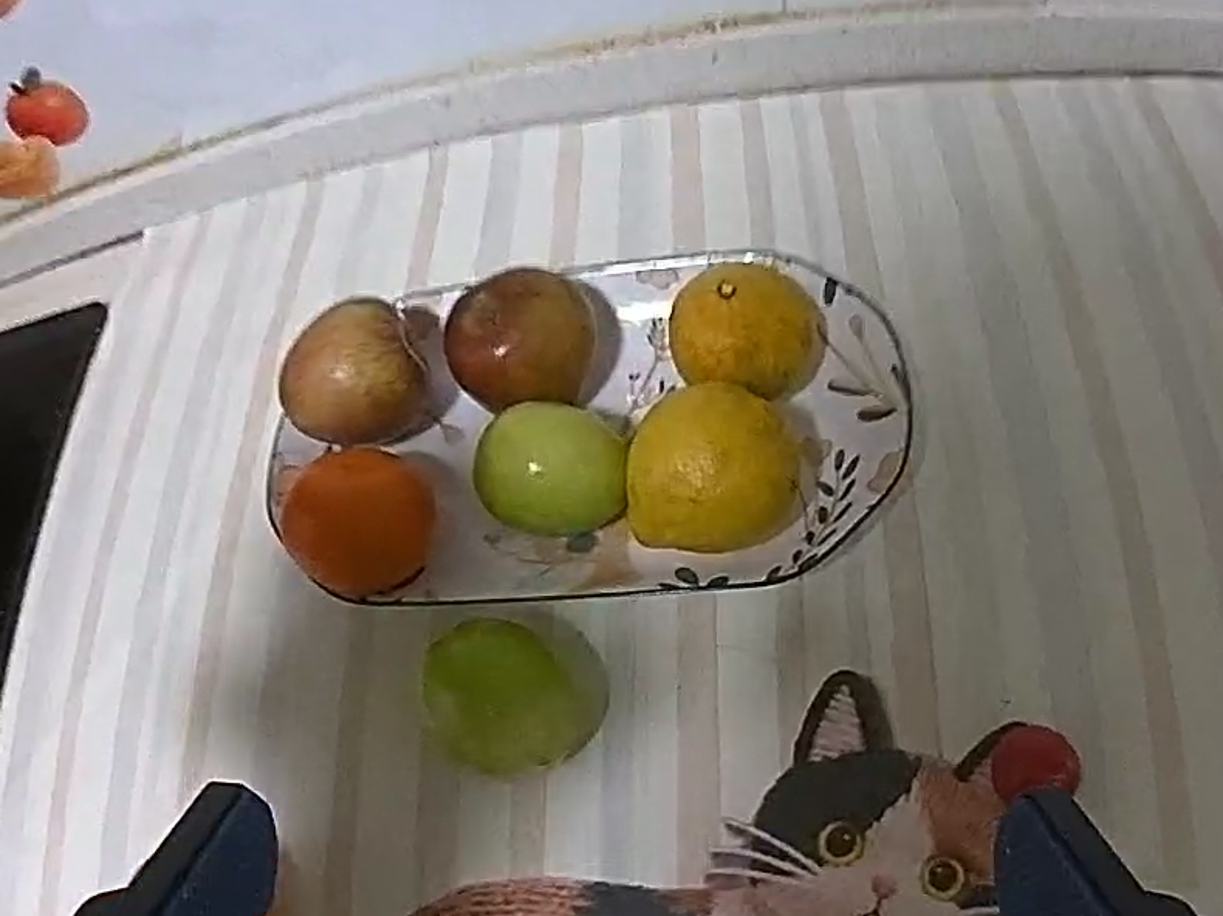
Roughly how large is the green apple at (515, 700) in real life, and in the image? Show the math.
True span ≈ 5.7 cm
Opposite edges: (515, 619), (515, 779)
Span in pixels = 779 − 619 = 160 px
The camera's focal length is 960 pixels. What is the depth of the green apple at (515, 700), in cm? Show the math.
Depth = focal length × true span ÷ span in pixels = 960 × 5.7 ÷ 160 = 34.2 cm
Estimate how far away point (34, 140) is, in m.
0.503
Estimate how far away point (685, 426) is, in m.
0.336
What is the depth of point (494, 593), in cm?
37.4
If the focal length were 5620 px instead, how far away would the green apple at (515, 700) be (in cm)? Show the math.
Depth = focal length × true span ÷ span in pixels = 5620 × 5.7 ÷ 160 = 200.2 cm
